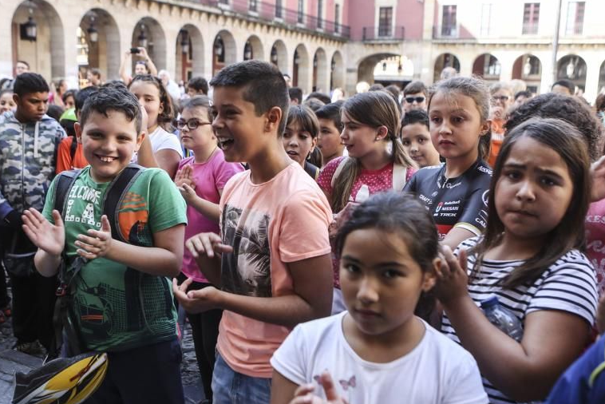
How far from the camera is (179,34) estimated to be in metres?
25.7

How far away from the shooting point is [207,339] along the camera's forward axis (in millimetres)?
3145

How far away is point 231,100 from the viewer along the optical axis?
7.10 ft

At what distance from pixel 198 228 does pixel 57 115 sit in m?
4.06

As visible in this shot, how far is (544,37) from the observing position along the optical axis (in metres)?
33.1

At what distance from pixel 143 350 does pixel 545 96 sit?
214cm

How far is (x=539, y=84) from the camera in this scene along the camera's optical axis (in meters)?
37.3

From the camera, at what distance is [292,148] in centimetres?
403

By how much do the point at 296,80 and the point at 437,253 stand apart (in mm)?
34905

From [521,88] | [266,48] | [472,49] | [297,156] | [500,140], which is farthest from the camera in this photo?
[472,49]

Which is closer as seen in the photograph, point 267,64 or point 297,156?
point 267,64

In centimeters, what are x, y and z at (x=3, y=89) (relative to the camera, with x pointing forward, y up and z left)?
(751, 146, 387)

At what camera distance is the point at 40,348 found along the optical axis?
4.47 metres

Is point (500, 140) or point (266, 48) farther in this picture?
point (266, 48)

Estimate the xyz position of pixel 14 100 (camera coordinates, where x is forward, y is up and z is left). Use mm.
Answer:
(4376, 767, 2173)

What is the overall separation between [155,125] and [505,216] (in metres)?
3.33

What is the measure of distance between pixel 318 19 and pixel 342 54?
3.79 meters

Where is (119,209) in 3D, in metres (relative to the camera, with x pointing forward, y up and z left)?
(2.41, -0.03, 0.77)

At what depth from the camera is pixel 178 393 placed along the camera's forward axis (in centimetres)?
246

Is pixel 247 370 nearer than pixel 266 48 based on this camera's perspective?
Yes

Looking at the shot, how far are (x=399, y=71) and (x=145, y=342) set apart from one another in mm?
39387

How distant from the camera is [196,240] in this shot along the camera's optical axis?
2.04 m

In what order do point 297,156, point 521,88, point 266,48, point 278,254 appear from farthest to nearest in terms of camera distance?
point 266,48
point 521,88
point 297,156
point 278,254
